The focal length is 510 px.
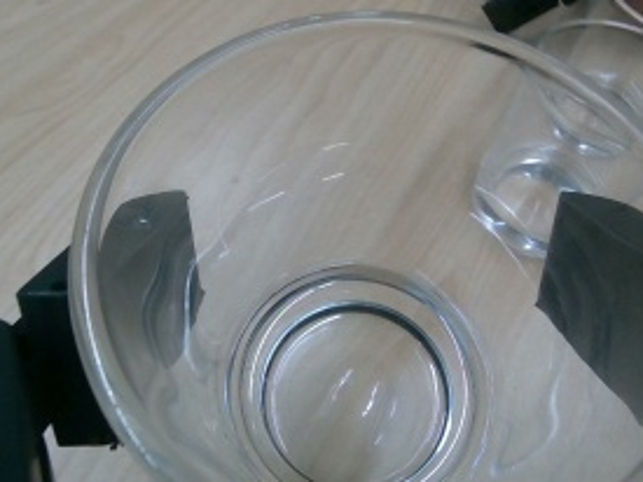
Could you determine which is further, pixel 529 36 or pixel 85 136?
pixel 529 36

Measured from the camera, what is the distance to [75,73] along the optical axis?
28.6cm

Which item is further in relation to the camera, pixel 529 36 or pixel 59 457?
pixel 529 36

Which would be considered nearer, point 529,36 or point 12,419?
point 12,419

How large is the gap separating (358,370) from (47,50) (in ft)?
0.831

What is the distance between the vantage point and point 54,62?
0.952 ft

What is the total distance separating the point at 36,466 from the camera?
5.2 cm

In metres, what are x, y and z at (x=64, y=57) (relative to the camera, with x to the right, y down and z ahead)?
(-0.147, -0.105, 0.292)

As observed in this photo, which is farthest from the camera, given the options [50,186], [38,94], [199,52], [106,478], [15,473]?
[199,52]

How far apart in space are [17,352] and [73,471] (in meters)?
0.143

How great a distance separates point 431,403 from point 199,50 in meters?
0.235

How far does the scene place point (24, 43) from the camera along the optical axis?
29.7 centimetres

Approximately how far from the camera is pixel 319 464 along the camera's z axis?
0.623ft

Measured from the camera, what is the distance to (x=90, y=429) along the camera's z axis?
0.080 meters

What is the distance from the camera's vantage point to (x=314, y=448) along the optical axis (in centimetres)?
19.3

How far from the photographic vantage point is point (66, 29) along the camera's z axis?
0.305 meters

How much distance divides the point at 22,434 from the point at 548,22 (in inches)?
13.81

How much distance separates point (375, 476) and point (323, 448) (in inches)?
0.85

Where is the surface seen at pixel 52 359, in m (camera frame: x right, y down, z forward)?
(-0.040, 0.018, 0.077)

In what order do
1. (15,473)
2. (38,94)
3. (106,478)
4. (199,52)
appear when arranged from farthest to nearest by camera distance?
(199,52), (38,94), (106,478), (15,473)

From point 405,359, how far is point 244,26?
0.226 m

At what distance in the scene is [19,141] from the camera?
0.260 m

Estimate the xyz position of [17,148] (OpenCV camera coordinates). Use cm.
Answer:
(-15.2, -4.6, 25.7)
